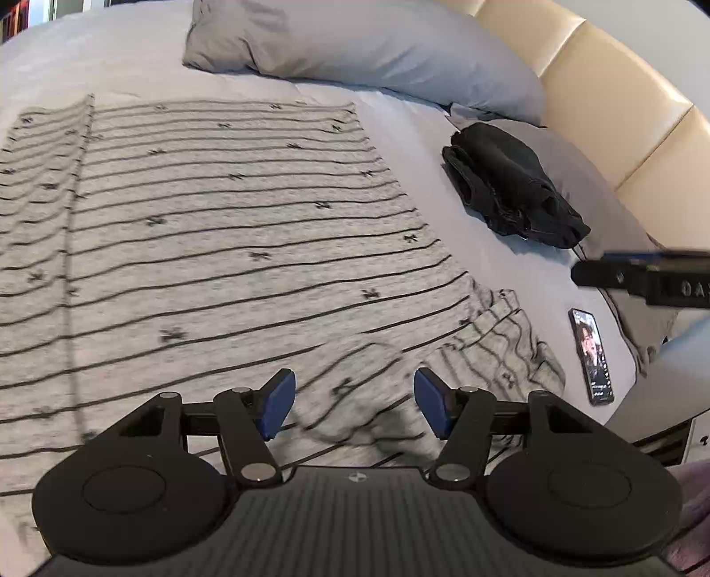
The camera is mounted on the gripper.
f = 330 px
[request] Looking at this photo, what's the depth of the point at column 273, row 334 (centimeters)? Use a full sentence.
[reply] From the lens, the point at column 273, row 334 is about 25.5 cm away.
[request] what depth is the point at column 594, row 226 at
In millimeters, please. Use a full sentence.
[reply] The estimated depth of the point at column 594, row 226 from the camera is 581 mm.
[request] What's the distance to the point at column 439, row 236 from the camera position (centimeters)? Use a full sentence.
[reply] The z-distance from the camera to the point at column 439, row 236 is 41.5 cm.
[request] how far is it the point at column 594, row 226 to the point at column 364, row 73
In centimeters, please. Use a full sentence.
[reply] The distance from the point at column 594, row 226 to the point at column 364, row 73 is 59.7 cm.
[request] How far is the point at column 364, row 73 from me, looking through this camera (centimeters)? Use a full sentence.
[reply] The camera is separated from the point at column 364, row 73 by 57.6 cm.
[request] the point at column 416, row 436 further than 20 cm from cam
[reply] Yes
